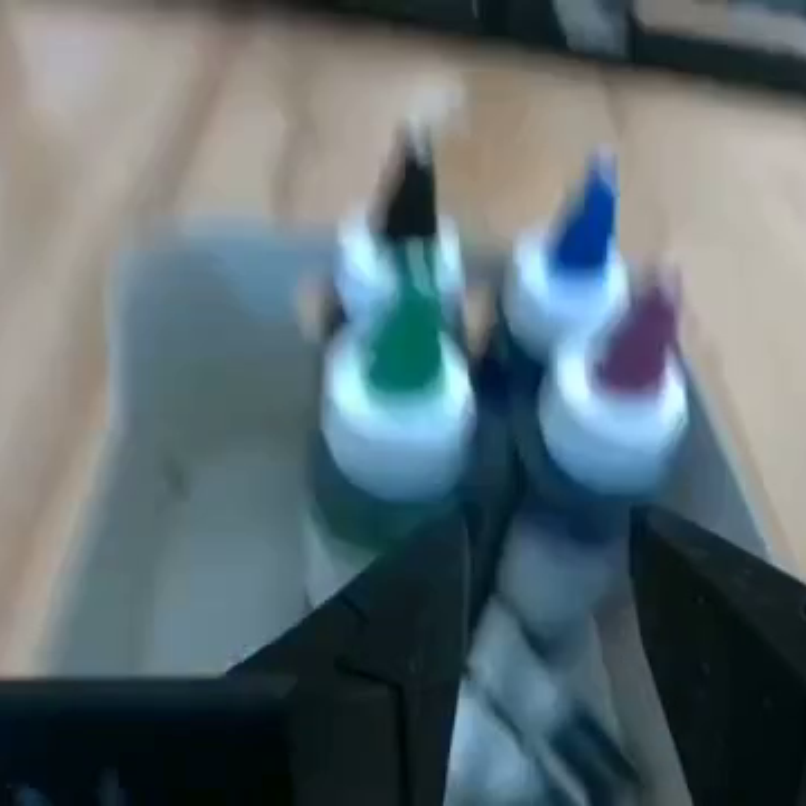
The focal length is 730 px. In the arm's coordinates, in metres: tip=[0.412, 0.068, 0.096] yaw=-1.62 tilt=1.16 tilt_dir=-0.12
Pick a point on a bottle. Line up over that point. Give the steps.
Bottle: pixel (399, 406)
Going straight down, the gripper lands at: (473, 746)
Offset right in the image ~ -0.024 m
Offset up in the image ~ 0.030 m
Image right, in the arm's axes = (cos(yaw), sin(yaw)) = (cos(-1.62), sin(-1.62)) = (-0.049, -0.999)
Image up, in the arm's axes = (-sin(yaw), cos(yaw)) = (0.999, -0.049)
Move = offset right * image right + offset up * image up = -0.024 * (-0.049, -0.999) + 0.030 * (0.999, -0.049) = (0.031, 0.023) m
Goal = tip + move = (0.412, 0.068) + (0.031, 0.023) = (0.443, 0.091) m
Distance to move = sqrt(0.031**2 + 0.023**2) = 0.039 m
Lined up before the move (within 0.02 m)? 0.039 >= 0.02, so no
